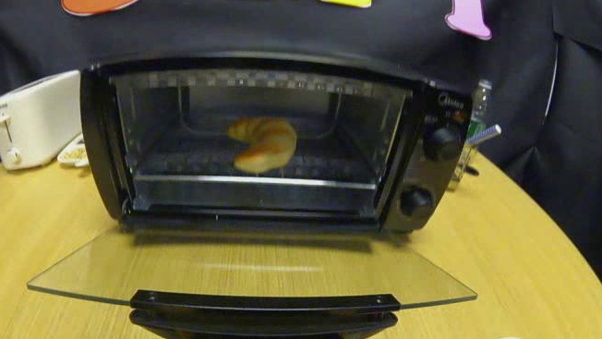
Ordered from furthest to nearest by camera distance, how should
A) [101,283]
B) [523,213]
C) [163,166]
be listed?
1. [523,213]
2. [163,166]
3. [101,283]

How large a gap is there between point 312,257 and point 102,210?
253 millimetres

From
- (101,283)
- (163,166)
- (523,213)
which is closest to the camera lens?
(101,283)

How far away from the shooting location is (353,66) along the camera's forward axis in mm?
211

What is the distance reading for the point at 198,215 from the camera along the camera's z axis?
0.846 feet

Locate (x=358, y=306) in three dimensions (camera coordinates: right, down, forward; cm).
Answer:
(2.8, 7.1, 12.2)

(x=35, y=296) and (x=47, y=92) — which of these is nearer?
(x=35, y=296)

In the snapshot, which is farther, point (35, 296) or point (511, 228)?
point (511, 228)

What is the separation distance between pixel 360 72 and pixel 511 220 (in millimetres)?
367

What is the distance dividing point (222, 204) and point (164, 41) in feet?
1.76

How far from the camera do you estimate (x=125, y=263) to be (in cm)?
22.5

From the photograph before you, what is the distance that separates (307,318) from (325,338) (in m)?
0.01

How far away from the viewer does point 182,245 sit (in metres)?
0.26

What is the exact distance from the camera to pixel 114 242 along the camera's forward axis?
0.25 m

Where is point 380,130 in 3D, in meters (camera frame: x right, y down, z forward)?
(0.074, -0.043, 0.268)

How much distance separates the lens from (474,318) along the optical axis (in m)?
0.21

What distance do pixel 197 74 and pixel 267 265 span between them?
192mm

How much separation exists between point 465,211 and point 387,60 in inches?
18.98

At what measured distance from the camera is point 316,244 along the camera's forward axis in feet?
0.93

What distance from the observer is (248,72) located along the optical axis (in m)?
0.20

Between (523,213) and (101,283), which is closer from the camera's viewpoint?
(101,283)

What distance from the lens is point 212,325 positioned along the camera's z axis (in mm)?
106

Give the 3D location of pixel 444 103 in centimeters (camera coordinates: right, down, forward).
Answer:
(11.8, -6.7, 22.0)
